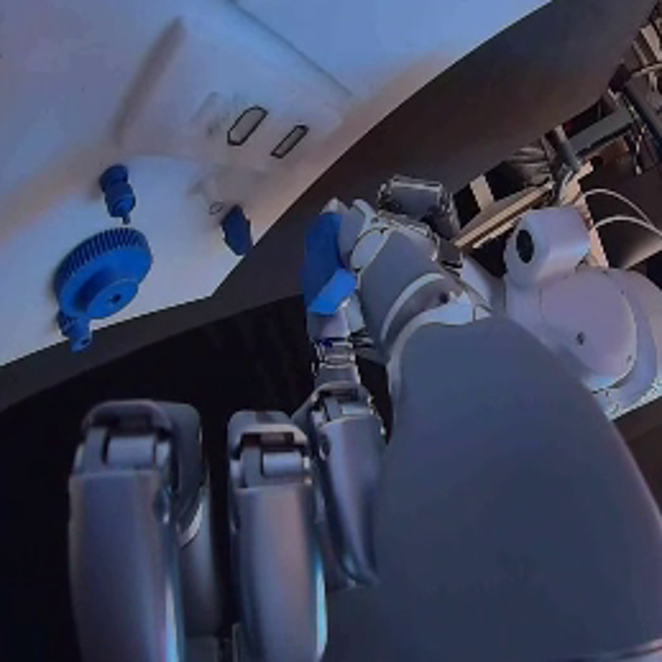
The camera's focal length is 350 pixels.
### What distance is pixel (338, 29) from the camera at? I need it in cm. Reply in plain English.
The depth is 13.5 cm.

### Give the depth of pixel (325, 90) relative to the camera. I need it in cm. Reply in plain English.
Around 17.3 cm.

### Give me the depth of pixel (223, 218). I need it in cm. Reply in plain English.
Around 24.6 cm.

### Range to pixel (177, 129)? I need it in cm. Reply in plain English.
It's about 13.9 cm away.

